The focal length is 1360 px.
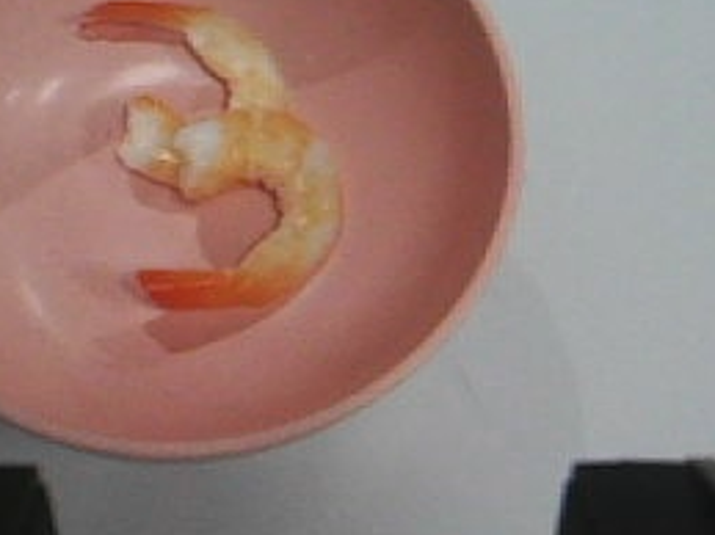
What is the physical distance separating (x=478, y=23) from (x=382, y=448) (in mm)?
96

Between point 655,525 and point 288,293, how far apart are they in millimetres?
204

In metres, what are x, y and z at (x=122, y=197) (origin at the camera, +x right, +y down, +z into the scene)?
(-0.055, -0.016, 0.313)

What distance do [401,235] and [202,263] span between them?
1.82 inches

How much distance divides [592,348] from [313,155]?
7.8cm

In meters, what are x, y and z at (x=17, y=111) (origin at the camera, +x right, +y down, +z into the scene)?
(-0.079, -0.036, 0.309)

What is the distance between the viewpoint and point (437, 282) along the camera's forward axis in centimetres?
27.8

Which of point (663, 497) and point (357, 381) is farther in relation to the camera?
point (357, 381)

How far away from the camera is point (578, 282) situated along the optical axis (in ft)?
1.070

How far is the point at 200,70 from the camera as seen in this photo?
32.2 cm

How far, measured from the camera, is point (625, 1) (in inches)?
14.15

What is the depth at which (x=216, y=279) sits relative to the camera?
0.303 meters

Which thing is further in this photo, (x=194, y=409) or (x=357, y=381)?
(x=194, y=409)

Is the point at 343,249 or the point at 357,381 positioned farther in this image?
the point at 343,249

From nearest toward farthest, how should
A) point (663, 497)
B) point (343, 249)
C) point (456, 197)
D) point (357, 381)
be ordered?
point (663, 497) < point (357, 381) < point (456, 197) < point (343, 249)

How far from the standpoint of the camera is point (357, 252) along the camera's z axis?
306mm

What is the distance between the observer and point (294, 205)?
1.018 ft

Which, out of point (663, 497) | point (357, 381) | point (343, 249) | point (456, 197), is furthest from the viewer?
point (343, 249)

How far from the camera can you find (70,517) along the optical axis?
29.1 cm

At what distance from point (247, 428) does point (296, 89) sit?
0.091 m

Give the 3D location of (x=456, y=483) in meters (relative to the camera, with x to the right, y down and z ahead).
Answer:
(0.022, 0.047, 0.304)

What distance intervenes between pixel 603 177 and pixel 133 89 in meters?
0.117

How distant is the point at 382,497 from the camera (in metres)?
0.301
